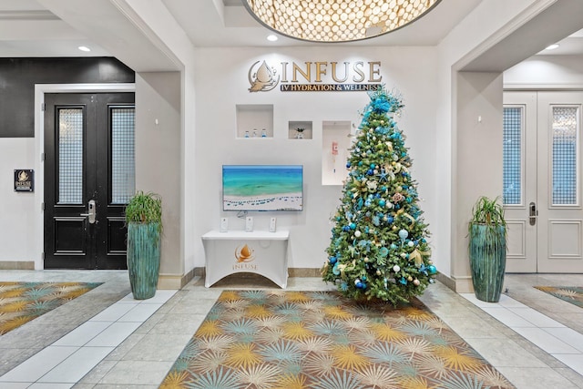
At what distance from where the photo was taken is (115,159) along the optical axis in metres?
4.64

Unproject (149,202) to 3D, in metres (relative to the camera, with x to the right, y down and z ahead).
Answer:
(-1.68, 0.10, 3.54)

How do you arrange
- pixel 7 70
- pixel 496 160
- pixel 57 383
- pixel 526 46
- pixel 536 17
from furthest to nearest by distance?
pixel 7 70
pixel 496 160
pixel 526 46
pixel 536 17
pixel 57 383

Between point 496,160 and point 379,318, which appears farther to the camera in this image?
point 496,160

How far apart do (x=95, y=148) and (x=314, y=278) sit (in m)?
3.91

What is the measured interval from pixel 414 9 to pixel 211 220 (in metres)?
3.66

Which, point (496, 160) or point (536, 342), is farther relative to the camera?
point (496, 160)

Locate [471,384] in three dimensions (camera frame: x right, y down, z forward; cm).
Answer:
(123, 130, 203)

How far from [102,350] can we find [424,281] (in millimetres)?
3087

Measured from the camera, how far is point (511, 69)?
176 inches

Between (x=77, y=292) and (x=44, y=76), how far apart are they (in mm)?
3412

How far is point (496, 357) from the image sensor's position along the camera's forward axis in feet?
7.70

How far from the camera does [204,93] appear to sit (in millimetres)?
4301

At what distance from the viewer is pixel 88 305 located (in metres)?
3.37

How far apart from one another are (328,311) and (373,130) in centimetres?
202

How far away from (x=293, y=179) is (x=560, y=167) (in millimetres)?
4076

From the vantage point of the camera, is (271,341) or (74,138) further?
(74,138)

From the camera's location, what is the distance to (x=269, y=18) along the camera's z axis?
1349 mm

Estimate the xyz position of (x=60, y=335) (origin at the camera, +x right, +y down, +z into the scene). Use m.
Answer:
(-2.09, 1.28, 2.69)

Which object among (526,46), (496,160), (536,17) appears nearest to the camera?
(536,17)

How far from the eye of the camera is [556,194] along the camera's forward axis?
4.51 m

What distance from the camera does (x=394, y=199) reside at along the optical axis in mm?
3129

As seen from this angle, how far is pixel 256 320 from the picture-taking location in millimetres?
2984
